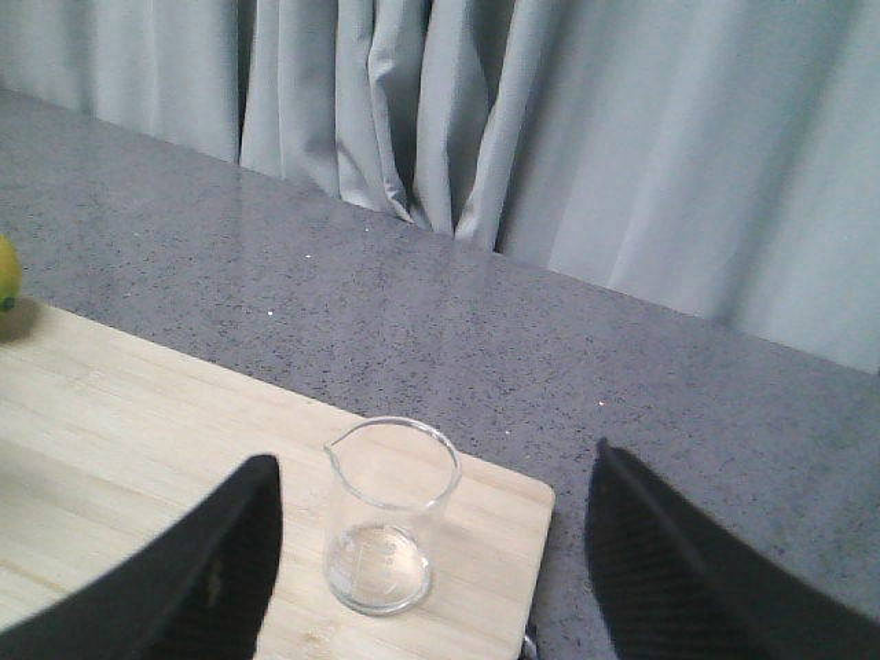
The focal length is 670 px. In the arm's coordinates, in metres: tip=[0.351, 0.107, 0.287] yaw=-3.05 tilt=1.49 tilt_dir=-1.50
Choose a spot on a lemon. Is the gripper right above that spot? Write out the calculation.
Lemon: at (10, 271)
Spot straight below the gripper: below the image
Offset right in the image ≈ -0.208 m
Offset up in the image ≈ 0.236 m
Image right, in the arm's axes = (cos(yaw), sin(yaw)) = (cos(-3.05), sin(-3.05)) = (-0.996, -0.091)
Image up, in the arm's axes = (-sin(yaw), cos(yaw)) = (0.091, -0.996)
Move = offset right × image right + offset up × image up = -0.208 × (-0.996, -0.091) + 0.236 × (0.091, -0.996) = (0.229, -0.216) m
Goal = tip + move = (0.351, 0.107) + (0.229, -0.216) = (0.580, -0.109) m
Distance to move = √(0.229² + (-0.216)²) = 0.315 m
Lined up (within 0.02 m)? 0.315 ≥ 0.02, so no
